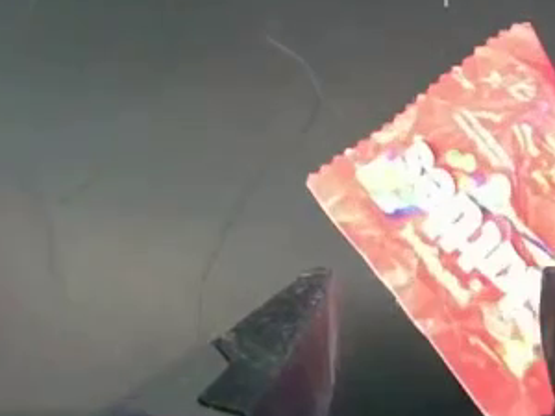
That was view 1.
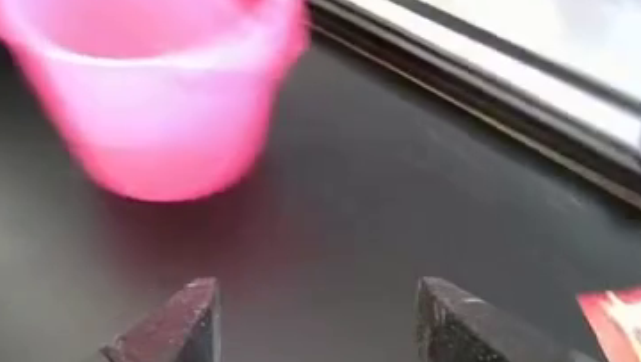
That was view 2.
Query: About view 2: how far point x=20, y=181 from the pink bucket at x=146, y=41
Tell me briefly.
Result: Looks like 11.7cm.
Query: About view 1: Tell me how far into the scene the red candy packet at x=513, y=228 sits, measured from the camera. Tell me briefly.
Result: About 14.7cm.
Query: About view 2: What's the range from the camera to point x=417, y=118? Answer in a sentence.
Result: It's roughly 40.9cm from the lens.
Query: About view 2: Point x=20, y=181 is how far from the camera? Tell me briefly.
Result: Somewhere near 34.1cm.
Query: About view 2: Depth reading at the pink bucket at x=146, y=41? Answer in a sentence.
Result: It's roughly 36.2cm from the lens.
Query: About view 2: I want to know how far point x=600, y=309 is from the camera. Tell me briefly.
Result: About 32.6cm from the camera.
